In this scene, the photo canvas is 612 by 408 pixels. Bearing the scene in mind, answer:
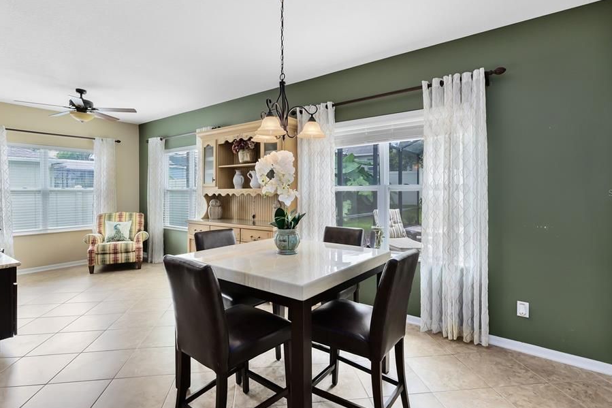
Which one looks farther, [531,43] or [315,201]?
[315,201]

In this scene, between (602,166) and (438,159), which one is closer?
(602,166)

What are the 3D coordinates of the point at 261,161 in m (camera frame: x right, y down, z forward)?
(-0.27, -0.26, 1.99)

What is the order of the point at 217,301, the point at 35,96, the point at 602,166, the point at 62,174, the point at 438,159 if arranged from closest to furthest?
the point at 217,301
the point at 602,166
the point at 438,159
the point at 35,96
the point at 62,174

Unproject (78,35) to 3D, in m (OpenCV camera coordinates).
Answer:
(-1.92, -1.42, 2.66)

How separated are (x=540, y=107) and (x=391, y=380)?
2.25 metres

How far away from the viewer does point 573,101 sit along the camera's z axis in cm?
239

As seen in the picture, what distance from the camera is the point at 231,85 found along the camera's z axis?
13.3 ft

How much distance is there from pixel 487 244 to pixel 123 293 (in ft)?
13.3

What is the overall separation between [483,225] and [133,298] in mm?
3804

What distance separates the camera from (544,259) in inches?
99.9

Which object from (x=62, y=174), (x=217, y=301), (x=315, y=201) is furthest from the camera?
(x=62, y=174)

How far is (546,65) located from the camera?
8.12ft

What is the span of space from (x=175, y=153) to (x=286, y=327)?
15.7 ft

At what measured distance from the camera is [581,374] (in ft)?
7.63

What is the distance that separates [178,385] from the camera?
171 centimetres

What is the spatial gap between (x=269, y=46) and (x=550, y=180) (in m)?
2.54

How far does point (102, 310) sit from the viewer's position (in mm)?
3496

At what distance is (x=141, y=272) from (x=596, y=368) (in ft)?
17.7

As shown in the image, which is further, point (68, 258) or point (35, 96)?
point (68, 258)

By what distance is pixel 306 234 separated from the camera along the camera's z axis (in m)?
3.72

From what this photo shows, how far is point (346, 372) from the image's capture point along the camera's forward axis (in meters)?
2.37

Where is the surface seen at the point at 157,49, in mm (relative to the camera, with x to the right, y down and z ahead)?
(-1372, -1426, 2942)
